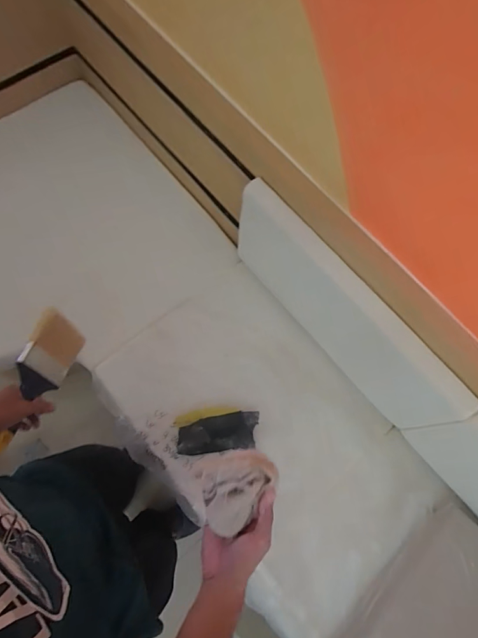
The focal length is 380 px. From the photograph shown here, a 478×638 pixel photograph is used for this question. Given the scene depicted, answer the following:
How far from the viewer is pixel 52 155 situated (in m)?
1.61

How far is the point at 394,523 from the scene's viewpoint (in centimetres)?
99.2

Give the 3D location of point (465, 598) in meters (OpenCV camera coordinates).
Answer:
(0.550, 0.678, 0.888)

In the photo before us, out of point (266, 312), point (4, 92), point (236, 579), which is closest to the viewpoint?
point (236, 579)

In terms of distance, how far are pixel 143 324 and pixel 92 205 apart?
0.73 m

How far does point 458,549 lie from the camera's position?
944 millimetres

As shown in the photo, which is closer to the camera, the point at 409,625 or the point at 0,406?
the point at 0,406

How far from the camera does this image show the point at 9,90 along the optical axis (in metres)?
1.51

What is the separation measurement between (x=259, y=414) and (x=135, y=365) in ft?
1.36

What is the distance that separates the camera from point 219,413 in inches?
41.87

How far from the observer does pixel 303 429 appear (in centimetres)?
107.3

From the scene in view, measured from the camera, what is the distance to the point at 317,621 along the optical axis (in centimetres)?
89.1

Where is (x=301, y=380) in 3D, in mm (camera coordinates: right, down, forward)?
(190, 189, 1141)

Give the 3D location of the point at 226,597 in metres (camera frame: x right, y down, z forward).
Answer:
(-0.015, 0.345, 0.452)

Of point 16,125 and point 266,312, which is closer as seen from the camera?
point 266,312

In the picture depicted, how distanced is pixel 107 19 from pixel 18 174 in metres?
0.70

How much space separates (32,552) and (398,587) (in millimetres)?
956

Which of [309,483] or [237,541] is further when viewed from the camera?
[309,483]

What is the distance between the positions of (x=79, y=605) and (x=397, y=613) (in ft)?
2.92

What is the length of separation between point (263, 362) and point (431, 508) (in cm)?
61.1

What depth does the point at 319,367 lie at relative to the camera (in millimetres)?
1144

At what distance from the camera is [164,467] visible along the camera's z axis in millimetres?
1045

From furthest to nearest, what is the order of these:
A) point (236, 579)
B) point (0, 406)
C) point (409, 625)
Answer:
point (409, 625) → point (0, 406) → point (236, 579)
